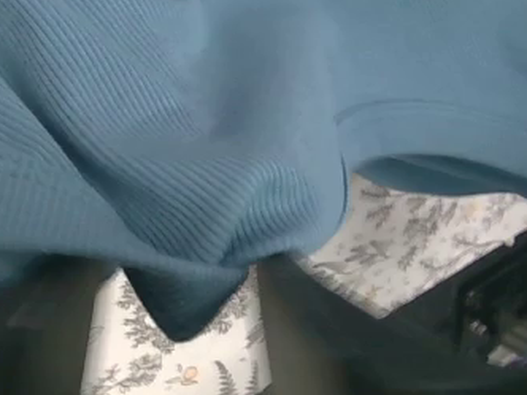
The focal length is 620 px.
Would you say the fabric at pixel 115,21 is left or right of the gripper?
Options: right | left
-> left
Measured only along the gripper's pointing direction, how far away from the fingertips is the fabric at pixel 115,21?
Options: 1.0cm | 0.5cm | 2.0cm | 4.0cm
-> 4.0cm
